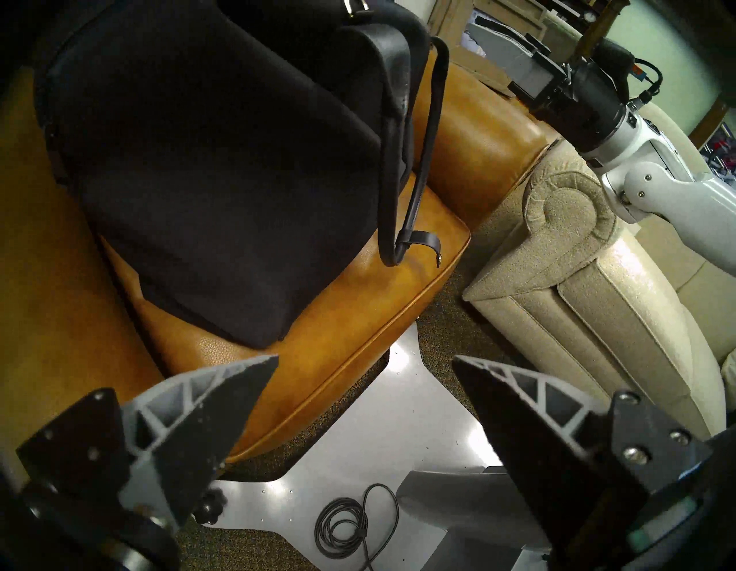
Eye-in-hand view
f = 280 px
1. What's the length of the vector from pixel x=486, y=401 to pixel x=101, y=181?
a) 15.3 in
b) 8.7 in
b
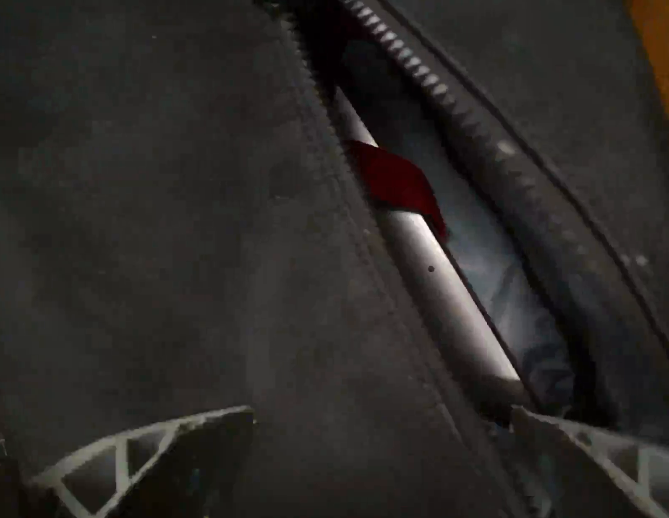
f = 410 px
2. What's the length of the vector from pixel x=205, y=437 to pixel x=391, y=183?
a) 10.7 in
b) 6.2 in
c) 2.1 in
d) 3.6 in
b
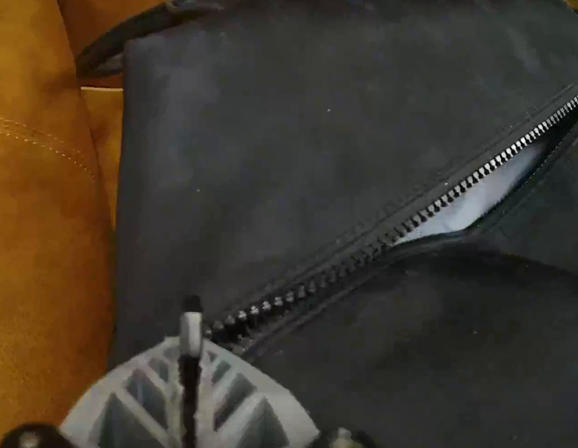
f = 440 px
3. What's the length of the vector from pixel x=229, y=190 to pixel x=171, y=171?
0.8 in
